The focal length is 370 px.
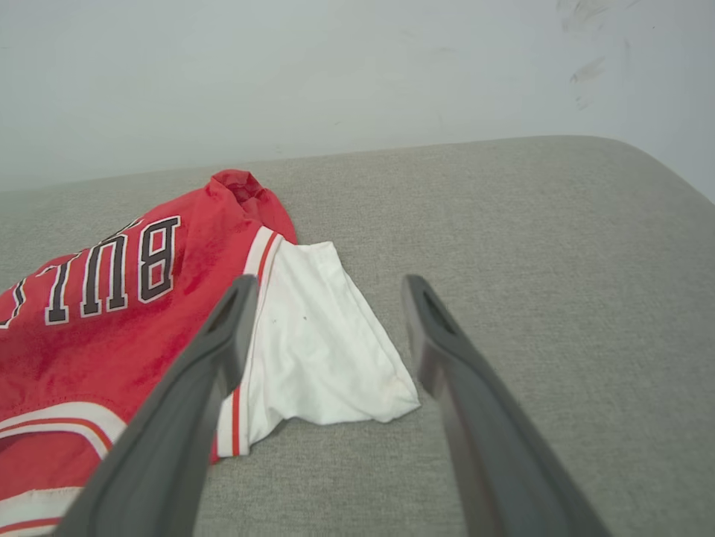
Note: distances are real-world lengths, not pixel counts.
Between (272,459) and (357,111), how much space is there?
0.523m

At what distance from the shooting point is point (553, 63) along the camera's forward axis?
0.545 m

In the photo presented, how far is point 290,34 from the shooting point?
0.503 meters

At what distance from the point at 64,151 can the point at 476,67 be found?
27.58 inches

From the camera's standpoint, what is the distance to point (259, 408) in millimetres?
203

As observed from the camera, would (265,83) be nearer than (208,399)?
No

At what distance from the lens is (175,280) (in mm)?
248

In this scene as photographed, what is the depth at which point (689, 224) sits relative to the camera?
1.044 feet

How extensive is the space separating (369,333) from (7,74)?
0.712m

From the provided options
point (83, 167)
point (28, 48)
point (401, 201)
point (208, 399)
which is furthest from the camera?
point (83, 167)

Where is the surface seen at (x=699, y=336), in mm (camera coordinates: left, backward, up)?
(-211, -235, -42)

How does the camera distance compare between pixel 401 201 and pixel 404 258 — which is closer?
pixel 404 258

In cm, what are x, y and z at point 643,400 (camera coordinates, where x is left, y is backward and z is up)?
(-15.6, -20.8, -7.2)

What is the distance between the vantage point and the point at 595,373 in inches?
8.69

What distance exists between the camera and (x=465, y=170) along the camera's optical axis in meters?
0.393

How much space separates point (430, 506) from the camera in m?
0.177

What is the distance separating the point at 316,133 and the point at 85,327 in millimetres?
470

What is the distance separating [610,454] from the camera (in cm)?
19.0

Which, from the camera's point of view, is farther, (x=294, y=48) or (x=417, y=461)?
(x=294, y=48)

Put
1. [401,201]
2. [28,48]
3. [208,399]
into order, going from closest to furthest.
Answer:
[208,399]
[401,201]
[28,48]

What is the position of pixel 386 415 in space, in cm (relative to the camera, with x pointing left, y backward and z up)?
(-1.5, -20.4, -8.1)

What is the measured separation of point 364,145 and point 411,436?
0.510 meters

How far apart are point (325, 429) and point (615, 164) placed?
399 millimetres
